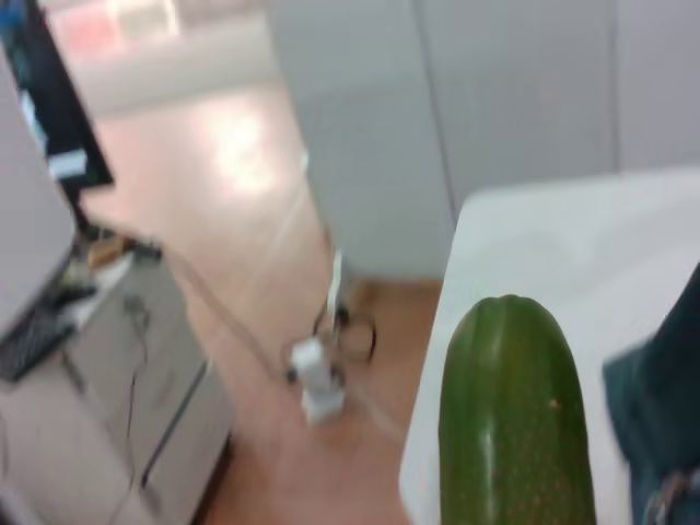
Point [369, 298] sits 74.1 inches from the camera.
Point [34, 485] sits 46.6 inches from the camera.
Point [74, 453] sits 43.8 inches from the camera.
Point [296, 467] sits 57.8 inches from the camera.
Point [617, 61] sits 52.0 inches from the camera.
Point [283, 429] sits 61.6 inches from the camera.
